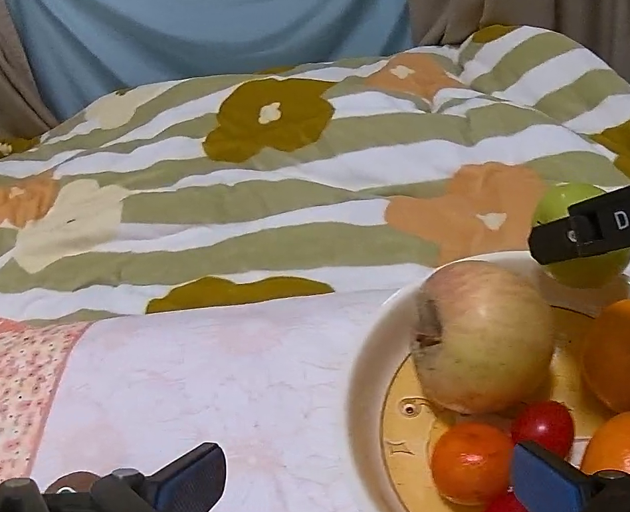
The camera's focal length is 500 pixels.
distance from camera to the spot at 101,120 - 45.4 inches.
more remote of the spot at 361,504 and the spot at 280,3 - The spot at 280,3.
farther object (the spot at 12,108 | the spot at 203,498) - The spot at 12,108.
distant one of the spot at 194,380, the spot at 368,328 - The spot at 194,380.
Euclidean the spot at 361,504–the spot at 203,498 - 3.3 inches.
